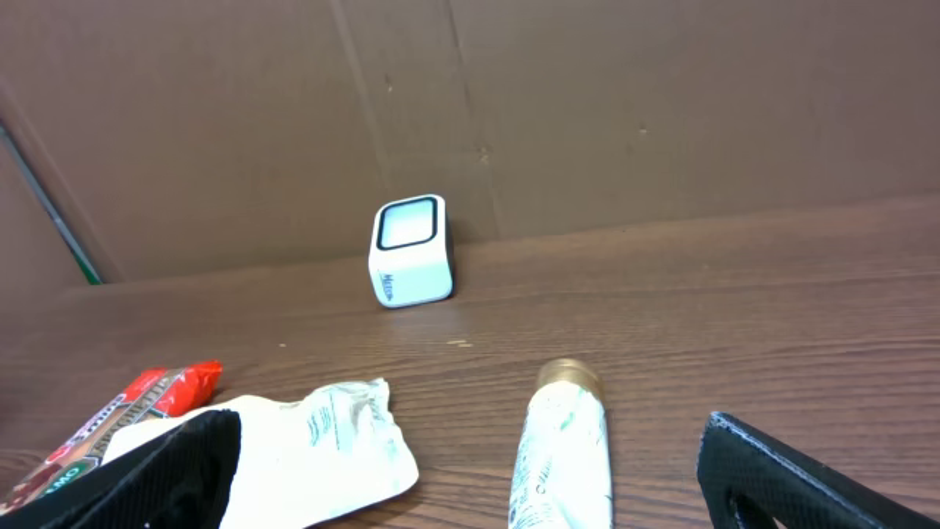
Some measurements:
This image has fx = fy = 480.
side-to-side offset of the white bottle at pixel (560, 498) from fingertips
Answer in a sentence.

In the left-right direction, the white bottle at pixel (560, 498) is displaced from the claw by 0.047 metres to the right.

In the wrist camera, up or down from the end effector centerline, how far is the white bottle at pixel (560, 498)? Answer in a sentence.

In the wrist camera image, the vertical offset of the white bottle at pixel (560, 498) from the gripper's pointing line is 0.134 metres down.

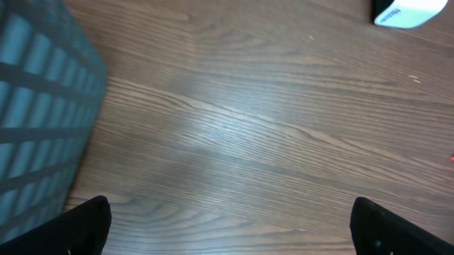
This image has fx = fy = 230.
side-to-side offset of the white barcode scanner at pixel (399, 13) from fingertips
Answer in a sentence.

In the left-right direction, the white barcode scanner at pixel (399, 13) is displaced from the claw by 0.277 metres to the right.

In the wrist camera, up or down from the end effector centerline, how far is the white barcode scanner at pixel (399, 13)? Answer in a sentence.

In the wrist camera image, the vertical offset of the white barcode scanner at pixel (399, 13) from the gripper's pointing line is 0.076 metres up.

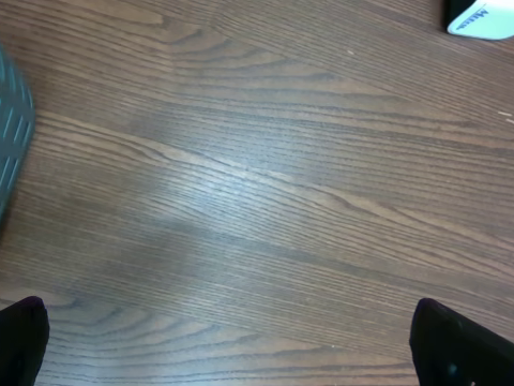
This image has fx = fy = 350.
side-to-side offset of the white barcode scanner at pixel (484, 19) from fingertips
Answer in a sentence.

In the left-right direction, the white barcode scanner at pixel (484, 19) is displaced from the claw by 0.277 metres to the right.

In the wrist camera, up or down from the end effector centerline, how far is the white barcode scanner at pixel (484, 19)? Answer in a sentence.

In the wrist camera image, the vertical offset of the white barcode scanner at pixel (484, 19) from the gripper's pointing line is 0.077 metres up.

